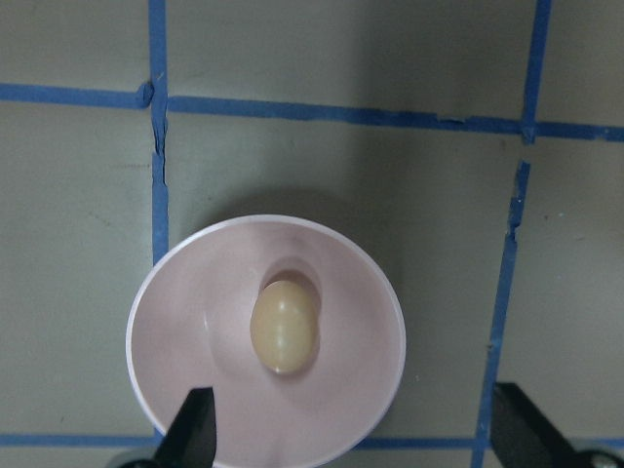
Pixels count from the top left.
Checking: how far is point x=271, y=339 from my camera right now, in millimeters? 274 millimeters
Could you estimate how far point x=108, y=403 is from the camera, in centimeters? 31.8 centimeters
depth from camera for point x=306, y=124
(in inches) 11.3 inches
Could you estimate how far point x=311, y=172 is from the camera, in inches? 11.6 inches
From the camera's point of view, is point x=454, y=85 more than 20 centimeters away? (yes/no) Yes
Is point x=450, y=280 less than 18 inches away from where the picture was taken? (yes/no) Yes
